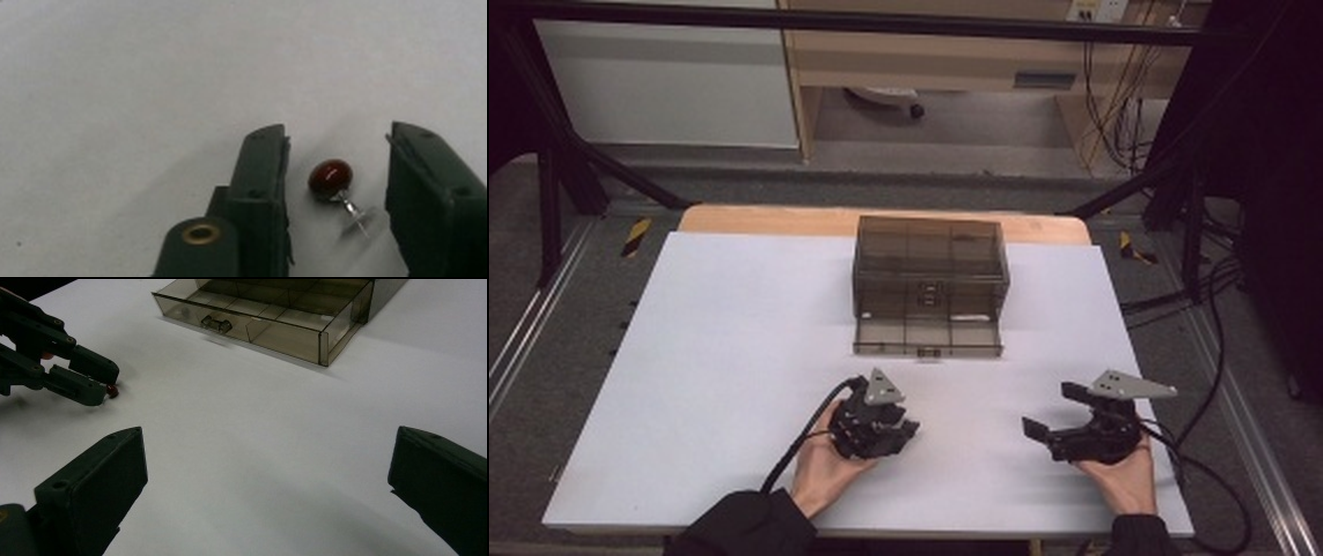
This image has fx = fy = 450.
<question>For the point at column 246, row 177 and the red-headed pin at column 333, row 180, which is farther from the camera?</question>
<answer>The red-headed pin at column 333, row 180.</answer>
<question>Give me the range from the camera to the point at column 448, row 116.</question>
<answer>124 mm.</answer>
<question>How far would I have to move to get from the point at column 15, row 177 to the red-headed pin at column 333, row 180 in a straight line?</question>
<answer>78 mm.</answer>
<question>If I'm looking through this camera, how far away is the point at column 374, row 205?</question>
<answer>113 mm.</answer>
